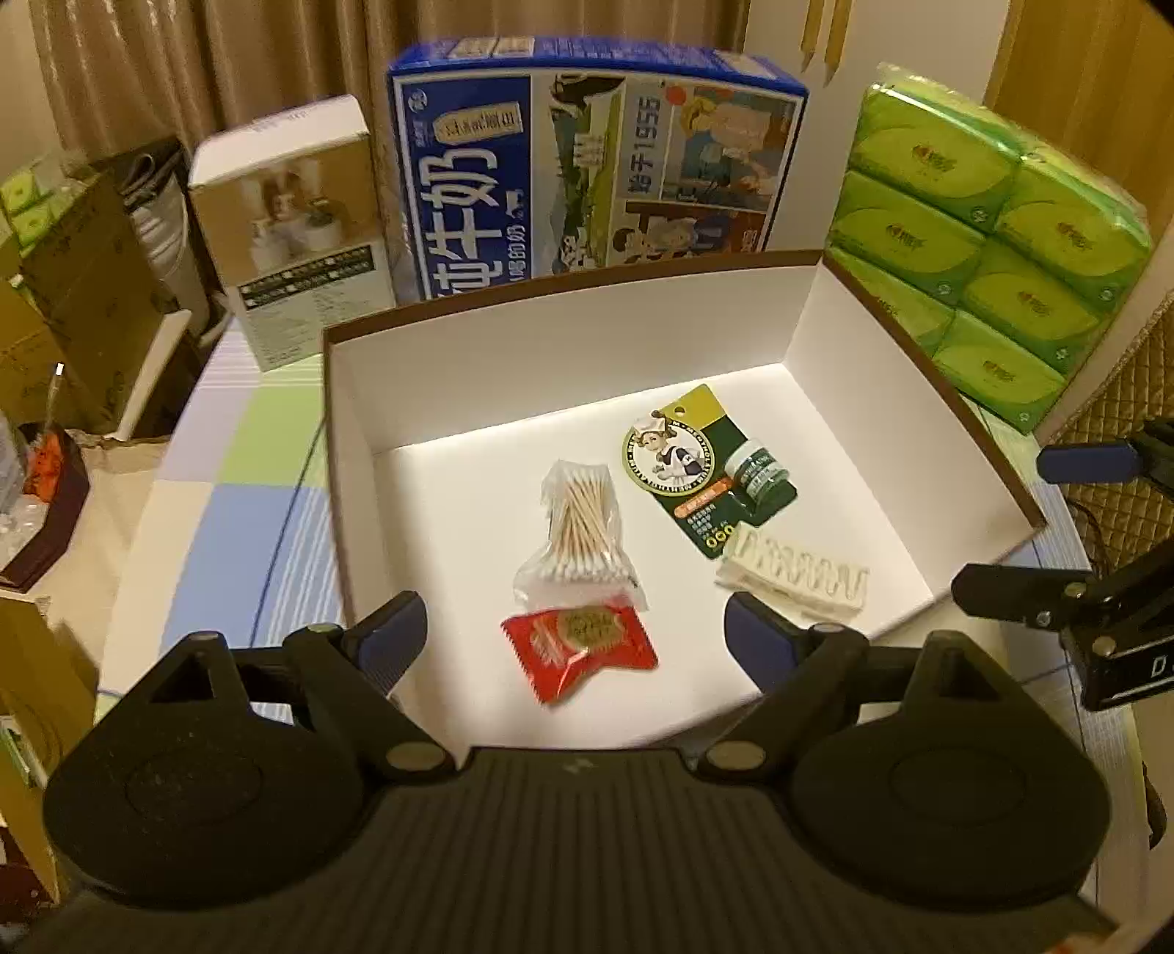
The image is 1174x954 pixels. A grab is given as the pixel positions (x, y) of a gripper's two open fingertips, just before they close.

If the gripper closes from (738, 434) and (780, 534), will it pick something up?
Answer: Yes

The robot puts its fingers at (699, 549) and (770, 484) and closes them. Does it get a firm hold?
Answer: No

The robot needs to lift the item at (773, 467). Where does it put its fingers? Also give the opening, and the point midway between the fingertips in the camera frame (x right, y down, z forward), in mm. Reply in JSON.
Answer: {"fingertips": [[701, 464], [800, 497]], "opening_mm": 71, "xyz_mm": [117, 9, 352]}

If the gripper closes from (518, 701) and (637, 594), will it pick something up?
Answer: No

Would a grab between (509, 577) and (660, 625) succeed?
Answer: Yes

